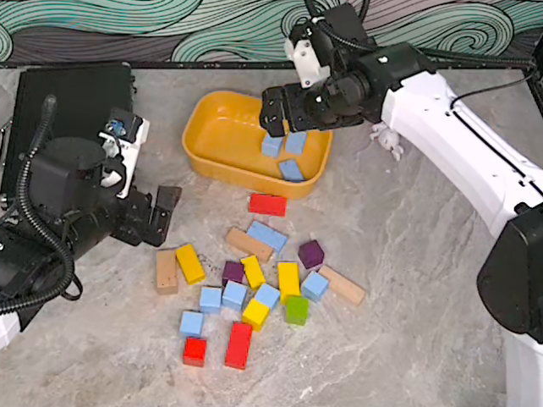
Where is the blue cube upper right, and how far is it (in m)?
(315, 285), 0.908 m
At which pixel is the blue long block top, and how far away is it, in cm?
(267, 234), 98.0 cm
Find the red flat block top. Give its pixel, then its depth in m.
(260, 205), 1.042 m
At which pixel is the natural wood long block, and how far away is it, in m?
(343, 285), 0.927 m
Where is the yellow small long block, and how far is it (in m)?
(254, 273), 0.944 m
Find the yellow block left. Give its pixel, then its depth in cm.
(188, 255), 95.9 cm
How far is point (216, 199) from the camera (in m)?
1.036
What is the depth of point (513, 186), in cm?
54.0
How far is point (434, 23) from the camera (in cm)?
121.2
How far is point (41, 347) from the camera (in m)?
0.876
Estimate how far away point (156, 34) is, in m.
1.219
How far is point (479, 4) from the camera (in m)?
1.174
